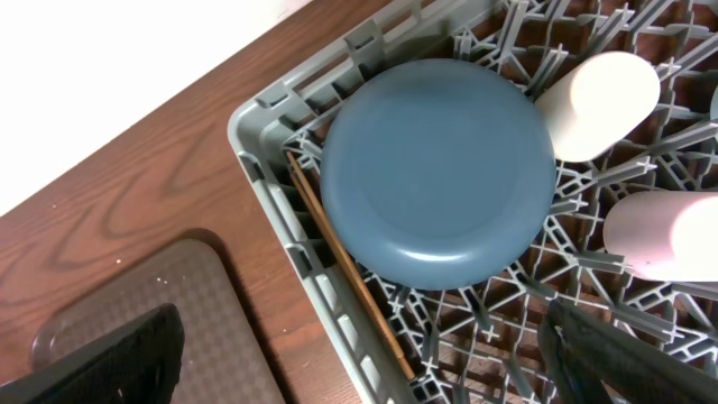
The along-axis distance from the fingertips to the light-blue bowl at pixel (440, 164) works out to nineteen centimetres.
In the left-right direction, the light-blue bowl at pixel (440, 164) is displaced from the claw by six centimetres right.
